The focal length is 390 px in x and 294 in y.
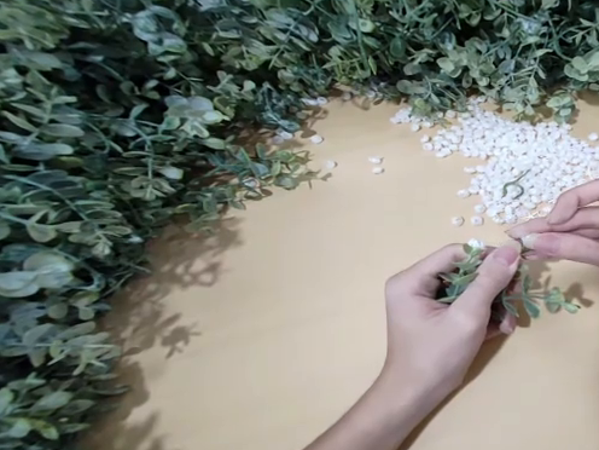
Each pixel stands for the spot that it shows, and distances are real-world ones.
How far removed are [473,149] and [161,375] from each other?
0.32m

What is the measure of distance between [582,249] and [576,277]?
6.6 centimetres

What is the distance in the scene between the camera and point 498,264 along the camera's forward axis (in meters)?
0.20

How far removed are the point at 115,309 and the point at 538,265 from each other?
318mm

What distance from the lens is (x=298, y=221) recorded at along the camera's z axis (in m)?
0.37

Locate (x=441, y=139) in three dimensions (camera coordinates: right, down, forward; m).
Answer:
(0.113, -0.103, 0.345)

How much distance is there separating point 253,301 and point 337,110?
9.65 inches

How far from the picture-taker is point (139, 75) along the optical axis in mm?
408

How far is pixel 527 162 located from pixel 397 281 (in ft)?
0.59

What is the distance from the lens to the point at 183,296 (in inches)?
14.87

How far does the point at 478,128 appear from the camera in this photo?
1.089 ft

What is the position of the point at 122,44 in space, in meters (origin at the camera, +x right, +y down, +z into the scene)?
(-0.107, -0.168, 0.382)

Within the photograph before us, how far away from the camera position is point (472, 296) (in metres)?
0.19

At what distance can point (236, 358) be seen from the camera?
32.5cm

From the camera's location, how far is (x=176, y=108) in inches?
14.18

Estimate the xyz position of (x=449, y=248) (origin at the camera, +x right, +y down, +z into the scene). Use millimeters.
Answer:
(79, 18, 224)

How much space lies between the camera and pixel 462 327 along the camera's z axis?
187 millimetres

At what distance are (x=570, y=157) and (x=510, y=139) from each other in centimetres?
5.8
